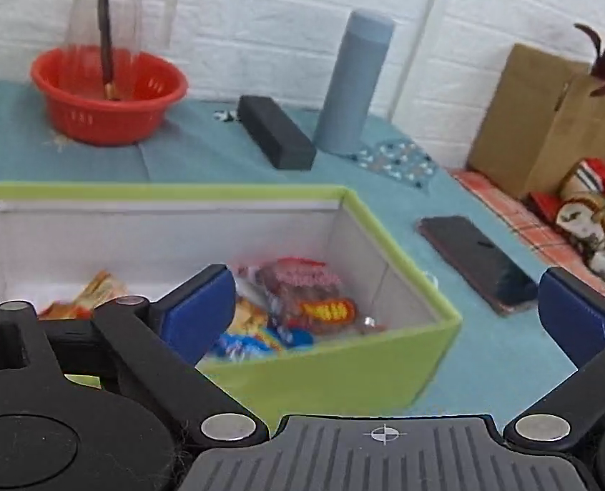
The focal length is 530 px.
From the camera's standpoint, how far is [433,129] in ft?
3.054

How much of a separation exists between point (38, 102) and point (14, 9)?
0.125 meters

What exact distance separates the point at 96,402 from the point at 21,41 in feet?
2.221

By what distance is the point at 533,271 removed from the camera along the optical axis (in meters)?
0.562

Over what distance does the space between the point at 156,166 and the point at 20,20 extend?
0.281 m

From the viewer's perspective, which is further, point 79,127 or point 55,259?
point 79,127

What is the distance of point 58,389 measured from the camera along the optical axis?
7.3cm

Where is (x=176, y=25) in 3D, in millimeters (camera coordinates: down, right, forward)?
(-284, -176, 657)

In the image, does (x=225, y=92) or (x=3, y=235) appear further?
(x=225, y=92)

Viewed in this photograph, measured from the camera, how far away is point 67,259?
1.220 ft

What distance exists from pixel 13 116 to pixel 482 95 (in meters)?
0.789

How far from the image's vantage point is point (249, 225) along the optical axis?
16.52 inches

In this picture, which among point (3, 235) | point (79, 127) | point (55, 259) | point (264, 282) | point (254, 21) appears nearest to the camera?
point (3, 235)

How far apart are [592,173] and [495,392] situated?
2.157ft

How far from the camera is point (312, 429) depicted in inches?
2.61

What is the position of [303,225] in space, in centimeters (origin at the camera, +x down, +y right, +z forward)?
(-1.6, 0.1, 44.1)

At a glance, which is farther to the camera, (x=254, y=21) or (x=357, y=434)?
(x=254, y=21)

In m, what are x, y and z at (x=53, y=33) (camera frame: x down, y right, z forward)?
(-0.254, -0.333, 0.600)

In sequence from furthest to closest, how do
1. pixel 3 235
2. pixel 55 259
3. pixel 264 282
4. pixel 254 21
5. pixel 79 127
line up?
pixel 254 21, pixel 79 127, pixel 264 282, pixel 55 259, pixel 3 235

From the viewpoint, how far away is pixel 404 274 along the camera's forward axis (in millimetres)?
369

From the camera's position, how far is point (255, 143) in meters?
0.666

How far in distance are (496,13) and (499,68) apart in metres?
0.114

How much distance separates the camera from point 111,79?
58.3cm
